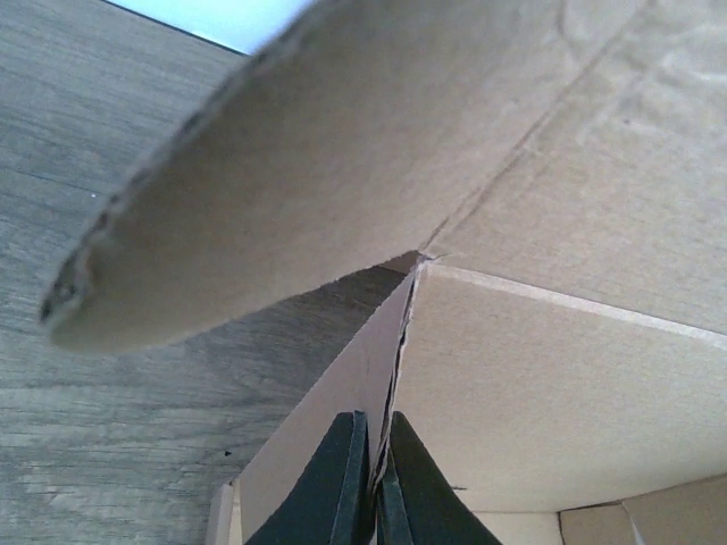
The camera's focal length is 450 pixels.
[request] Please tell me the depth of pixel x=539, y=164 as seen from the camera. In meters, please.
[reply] 0.081 m
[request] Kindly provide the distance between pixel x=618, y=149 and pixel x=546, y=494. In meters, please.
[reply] 0.267 m
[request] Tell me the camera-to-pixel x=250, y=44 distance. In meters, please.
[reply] 0.495 m
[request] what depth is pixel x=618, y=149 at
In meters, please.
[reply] 0.078 m
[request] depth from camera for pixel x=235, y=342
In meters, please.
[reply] 0.309 m
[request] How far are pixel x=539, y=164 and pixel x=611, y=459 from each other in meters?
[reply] 0.200 m
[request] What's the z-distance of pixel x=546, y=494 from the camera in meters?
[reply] 0.280 m
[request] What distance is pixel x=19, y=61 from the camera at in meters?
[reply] 0.357 m
